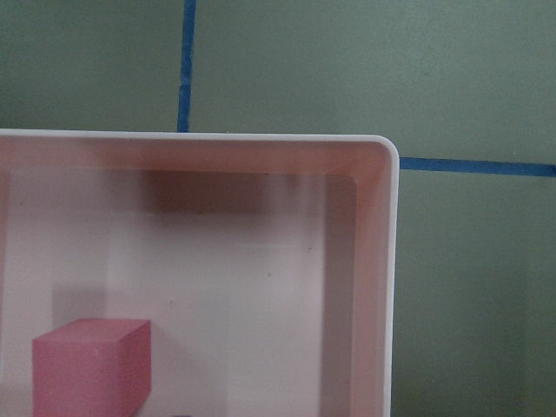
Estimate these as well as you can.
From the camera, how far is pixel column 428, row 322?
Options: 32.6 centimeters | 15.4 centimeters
32.6 centimeters

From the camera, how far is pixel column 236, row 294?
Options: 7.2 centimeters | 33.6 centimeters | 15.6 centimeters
33.6 centimeters

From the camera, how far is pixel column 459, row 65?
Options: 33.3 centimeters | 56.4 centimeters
33.3 centimeters

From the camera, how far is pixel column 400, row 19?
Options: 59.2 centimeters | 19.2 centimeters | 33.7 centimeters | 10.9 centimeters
33.7 centimeters

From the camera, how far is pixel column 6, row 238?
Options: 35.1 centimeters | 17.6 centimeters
35.1 centimeters

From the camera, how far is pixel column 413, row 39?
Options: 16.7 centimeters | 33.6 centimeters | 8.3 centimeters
33.6 centimeters

